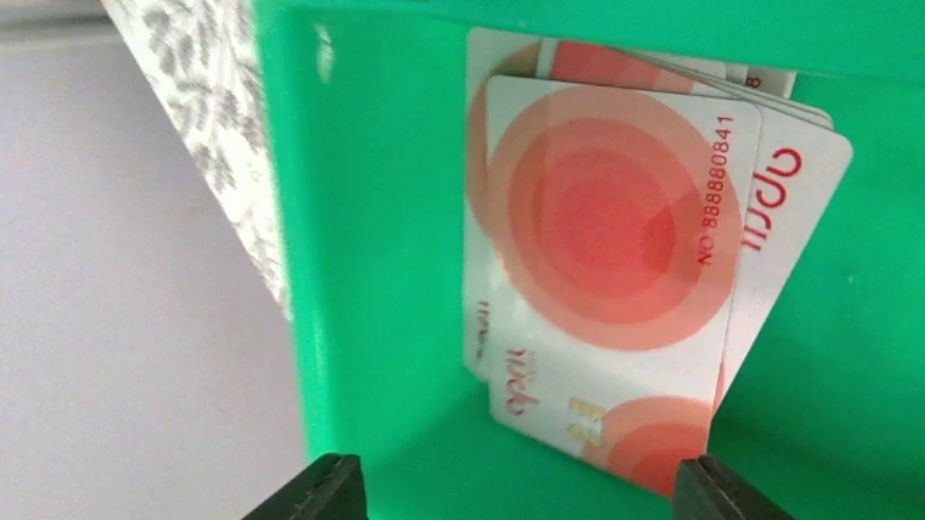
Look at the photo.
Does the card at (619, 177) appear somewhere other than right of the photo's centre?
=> No.
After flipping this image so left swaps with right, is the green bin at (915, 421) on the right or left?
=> Left.
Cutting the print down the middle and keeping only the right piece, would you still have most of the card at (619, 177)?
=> Yes.
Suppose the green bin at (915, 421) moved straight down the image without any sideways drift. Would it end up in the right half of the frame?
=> Yes.
